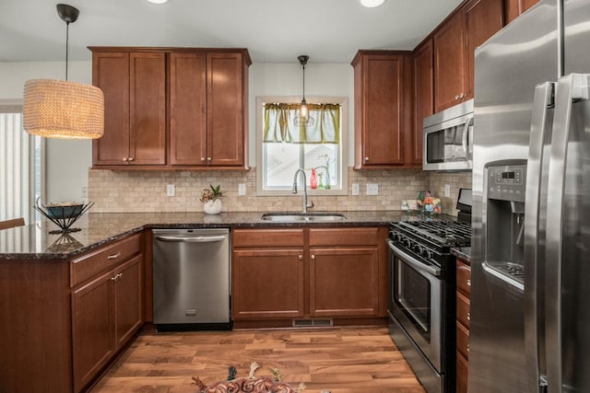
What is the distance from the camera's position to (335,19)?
8.92ft

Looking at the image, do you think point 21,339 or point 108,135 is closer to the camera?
point 21,339

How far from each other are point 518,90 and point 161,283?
2.73 metres

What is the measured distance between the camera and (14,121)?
3674 millimetres

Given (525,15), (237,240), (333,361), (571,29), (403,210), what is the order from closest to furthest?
(571,29)
(525,15)
(333,361)
(237,240)
(403,210)

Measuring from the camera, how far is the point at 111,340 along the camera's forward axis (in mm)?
2301

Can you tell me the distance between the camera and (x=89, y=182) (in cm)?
360

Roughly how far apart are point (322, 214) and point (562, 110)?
106 inches

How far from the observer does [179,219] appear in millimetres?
3078

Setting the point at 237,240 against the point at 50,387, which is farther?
the point at 237,240

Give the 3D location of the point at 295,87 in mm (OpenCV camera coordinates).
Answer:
(5, -1105, 3654)

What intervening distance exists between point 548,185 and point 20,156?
4441 millimetres

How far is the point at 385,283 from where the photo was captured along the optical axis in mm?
2961

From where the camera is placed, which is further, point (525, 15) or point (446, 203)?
point (446, 203)

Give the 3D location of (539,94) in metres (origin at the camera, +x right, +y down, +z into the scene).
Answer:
(0.63, -0.26, 0.92)

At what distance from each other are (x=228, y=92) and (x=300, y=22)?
90cm

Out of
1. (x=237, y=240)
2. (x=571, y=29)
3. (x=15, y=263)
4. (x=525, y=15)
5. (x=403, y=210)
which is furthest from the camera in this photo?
(x=403, y=210)

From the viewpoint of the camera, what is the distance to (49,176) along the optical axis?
362 cm

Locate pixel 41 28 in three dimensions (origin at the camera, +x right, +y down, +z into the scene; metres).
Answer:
(-2.01, -1.34, 2.85)

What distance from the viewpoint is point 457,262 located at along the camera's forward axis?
1.86 metres

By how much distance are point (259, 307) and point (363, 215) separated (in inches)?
48.6

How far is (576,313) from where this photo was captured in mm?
846

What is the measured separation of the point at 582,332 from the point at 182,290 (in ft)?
8.66
